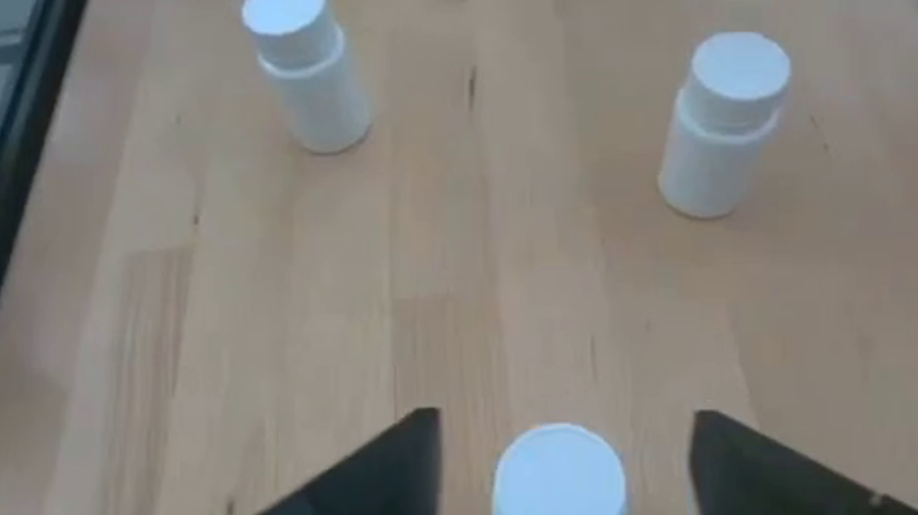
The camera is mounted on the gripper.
(1) To approach the white cap located at x=289, y=16 from the side away from the bottle located at x=727, y=112, do I come in from the left or right, in the camera view?
Solution: Left.
(2) In image pixel coordinates, with x growing rightward, does the bottle located at x=727, y=112 have a smaller x value than the white cap located at x=289, y=16?
Solution: No.
(3) If the robot collected items in top-down order as shown in the photo, which of the bottle located at x=727, y=112 or the white cap located at x=289, y=16 would be collected later?
Solution: The bottle.
